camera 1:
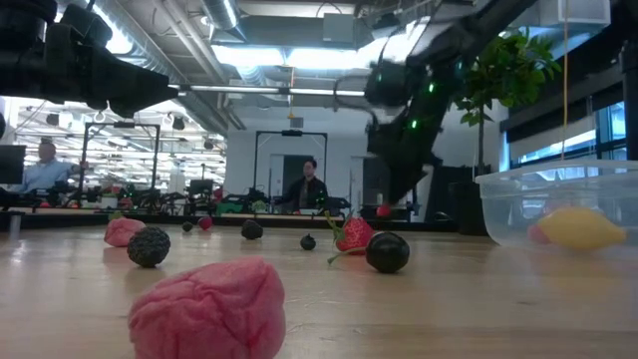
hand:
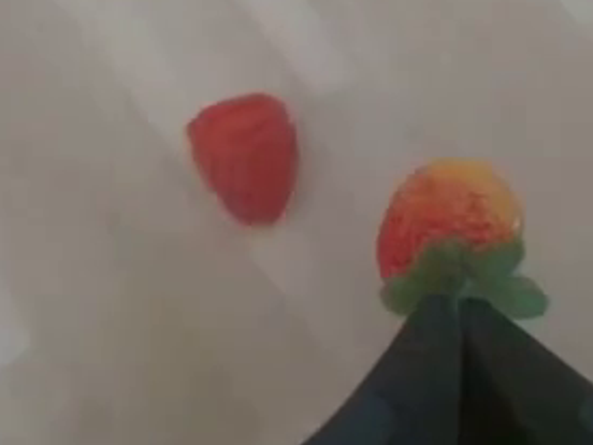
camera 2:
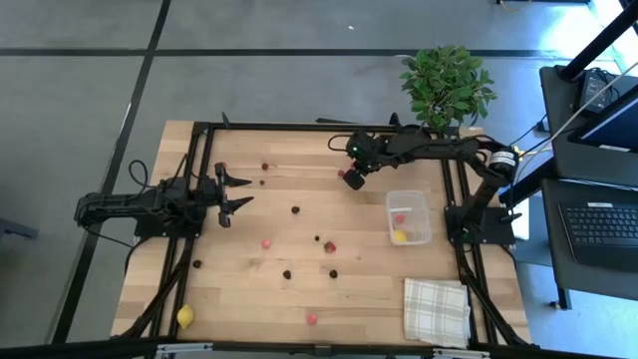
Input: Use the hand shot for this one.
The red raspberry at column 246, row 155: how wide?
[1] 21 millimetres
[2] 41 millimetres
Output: [1]
